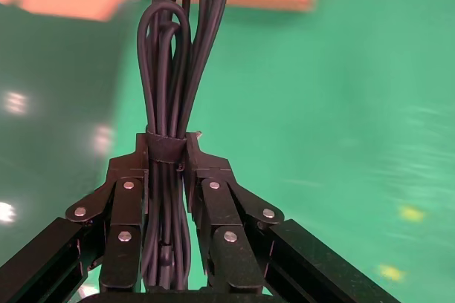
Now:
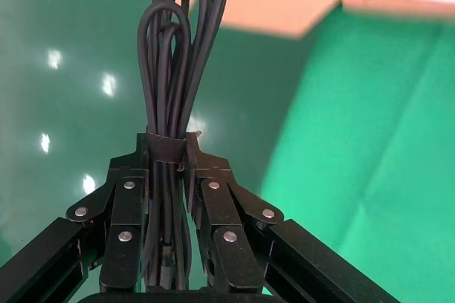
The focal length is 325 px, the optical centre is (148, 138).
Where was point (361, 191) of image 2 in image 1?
hidden
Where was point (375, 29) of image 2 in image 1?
hidden
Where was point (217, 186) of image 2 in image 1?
on the gripper
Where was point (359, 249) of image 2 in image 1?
hidden
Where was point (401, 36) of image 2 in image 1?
hidden
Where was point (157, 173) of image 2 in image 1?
moved
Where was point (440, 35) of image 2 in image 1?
hidden
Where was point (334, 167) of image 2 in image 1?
hidden
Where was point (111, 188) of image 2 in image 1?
on the gripper
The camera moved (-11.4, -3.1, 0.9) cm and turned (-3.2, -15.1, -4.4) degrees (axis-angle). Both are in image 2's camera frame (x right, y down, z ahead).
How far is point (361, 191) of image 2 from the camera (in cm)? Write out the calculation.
Match in image 1: hidden, so can't triangulate
Depth ≈ 36.4 cm
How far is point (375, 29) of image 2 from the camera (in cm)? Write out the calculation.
Match in image 1: hidden, so can't triangulate
Depth ≈ 33.6 cm
